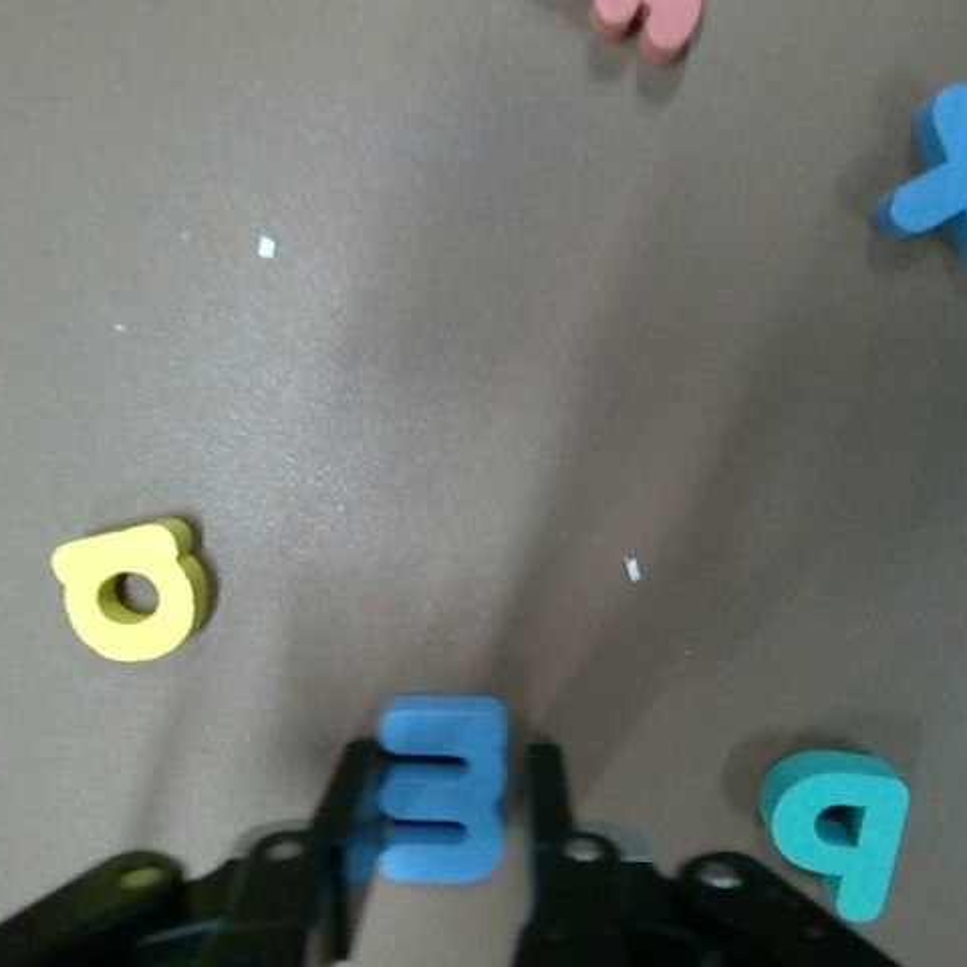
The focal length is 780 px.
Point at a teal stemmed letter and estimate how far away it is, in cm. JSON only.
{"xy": [837, 824], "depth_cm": 15.4}
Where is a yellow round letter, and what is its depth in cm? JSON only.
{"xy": [133, 589], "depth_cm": 15.2}
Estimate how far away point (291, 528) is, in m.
0.15
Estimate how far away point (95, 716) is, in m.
0.16
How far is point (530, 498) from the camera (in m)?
0.15
